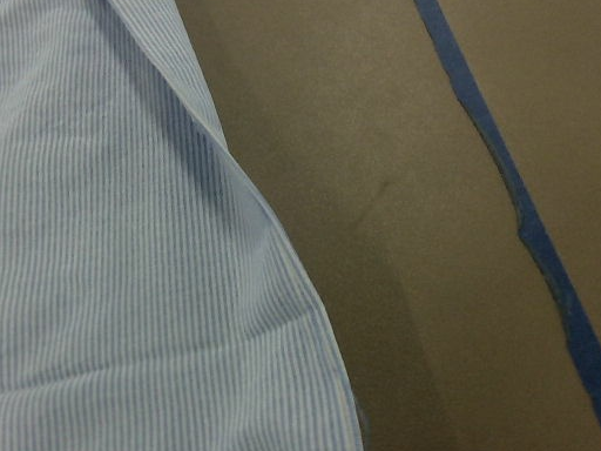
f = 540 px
the point at (74,328) depth from viewpoint (centimeters): 20.2
camera range to the point at (76,236) (centimeters): 22.0
camera-to-point at (171,239) distance (centimeters): 21.3
straight-line distance the point at (74,328) to the point at (525,132) (centimeters): 18.7
